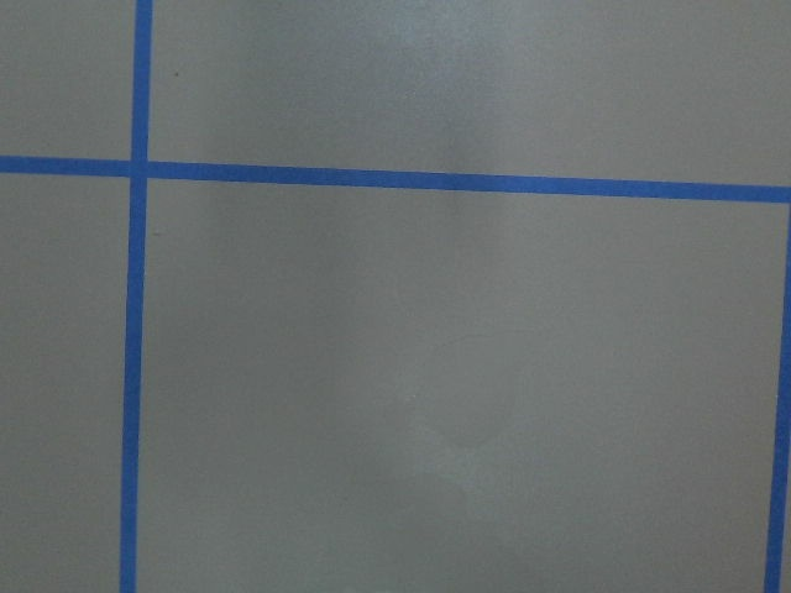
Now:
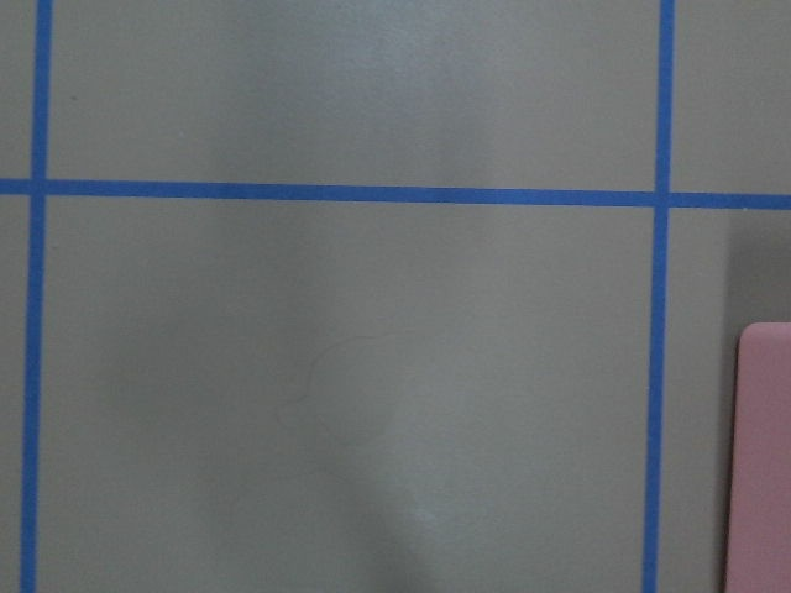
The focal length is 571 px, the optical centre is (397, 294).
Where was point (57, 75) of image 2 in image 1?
[159, 50]
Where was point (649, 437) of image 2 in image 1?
[776, 447]
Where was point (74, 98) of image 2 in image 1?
[177, 74]
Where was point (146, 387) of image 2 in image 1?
[249, 382]
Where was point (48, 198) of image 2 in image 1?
[149, 181]
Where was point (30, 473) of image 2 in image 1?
[128, 469]
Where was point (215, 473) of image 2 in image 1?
[320, 474]
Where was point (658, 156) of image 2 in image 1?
out of view
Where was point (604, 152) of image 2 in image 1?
[742, 141]
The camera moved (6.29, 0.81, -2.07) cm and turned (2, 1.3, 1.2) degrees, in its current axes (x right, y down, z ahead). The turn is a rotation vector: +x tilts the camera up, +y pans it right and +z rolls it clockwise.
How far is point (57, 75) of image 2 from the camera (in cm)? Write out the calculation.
In image 1: (159, 50)
Lens distortion: small
With the camera's turn undone = (159, 50) rotated by (-2, -1.3, -1.2) degrees = (142, 76)
Shift in x = 142 - 57 = 85 px
Pixels from centre = 142 - 397 = -255 px
Depth = (focal length * move right - pixels from centre * move ahead) / shift = (571 * 6.29 - (-255) * (-2.07)) / 85 = (3591.59 - 527.85) / 85 = 3063.74 / 85 = 36.0 cm
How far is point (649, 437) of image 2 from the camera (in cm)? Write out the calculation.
In image 1: (776, 447)
Lens distortion: small
With the camera's turn undone = (776, 447) rotated by (-2, -1.3, -1.2) degrees = (764, 458)
Shift in x = 764 - 649 = 115 px
Pixels from centre = 764 - 397 = 367 px
Depth = (focal length * move right - pixels from centre * move ahead) / shift = (571 * 6.29 - 367 * (-2.07)) / 115 = (3591.59 - (-759.69)) / 115 = 4351.28 / 115 = 37.8 cm
